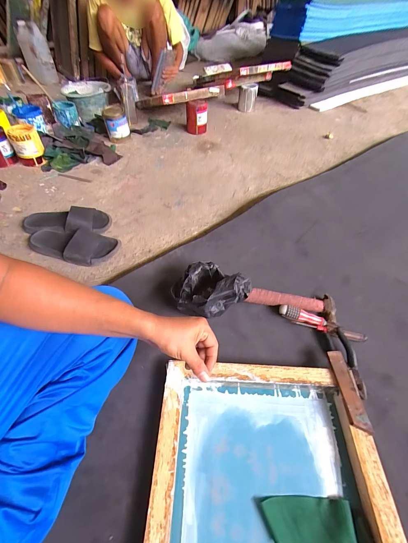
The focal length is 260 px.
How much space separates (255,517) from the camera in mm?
419

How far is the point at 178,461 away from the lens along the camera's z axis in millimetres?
462

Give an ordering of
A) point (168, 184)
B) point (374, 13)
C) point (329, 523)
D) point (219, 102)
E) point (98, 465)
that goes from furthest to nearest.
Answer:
point (219, 102) > point (374, 13) > point (168, 184) > point (98, 465) > point (329, 523)

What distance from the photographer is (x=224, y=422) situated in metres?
0.508

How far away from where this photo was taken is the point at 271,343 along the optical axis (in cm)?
62.0

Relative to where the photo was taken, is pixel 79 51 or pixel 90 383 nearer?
pixel 90 383

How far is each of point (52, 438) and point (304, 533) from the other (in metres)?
0.419

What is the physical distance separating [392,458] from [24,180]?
134.5 cm

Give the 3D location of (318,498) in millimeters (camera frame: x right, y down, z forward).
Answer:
(190, 375, 431)

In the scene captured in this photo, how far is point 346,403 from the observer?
48.6 cm

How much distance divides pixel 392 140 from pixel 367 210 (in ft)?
1.997

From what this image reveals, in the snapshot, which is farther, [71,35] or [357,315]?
[71,35]

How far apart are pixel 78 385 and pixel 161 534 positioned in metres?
0.251

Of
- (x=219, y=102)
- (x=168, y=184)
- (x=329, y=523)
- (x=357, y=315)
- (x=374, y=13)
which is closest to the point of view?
(x=329, y=523)

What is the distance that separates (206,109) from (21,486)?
1444mm

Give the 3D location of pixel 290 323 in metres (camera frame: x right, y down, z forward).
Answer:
(0.210, 0.127, 0.638)

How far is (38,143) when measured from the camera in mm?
1045

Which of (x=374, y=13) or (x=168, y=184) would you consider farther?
(x=374, y=13)

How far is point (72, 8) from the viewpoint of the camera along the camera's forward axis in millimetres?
1500

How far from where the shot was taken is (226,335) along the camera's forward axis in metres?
0.628

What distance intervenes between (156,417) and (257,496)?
0.217 metres

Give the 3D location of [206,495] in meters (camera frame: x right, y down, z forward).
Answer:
(0.004, 0.376, 0.438)

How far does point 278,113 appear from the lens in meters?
1.492
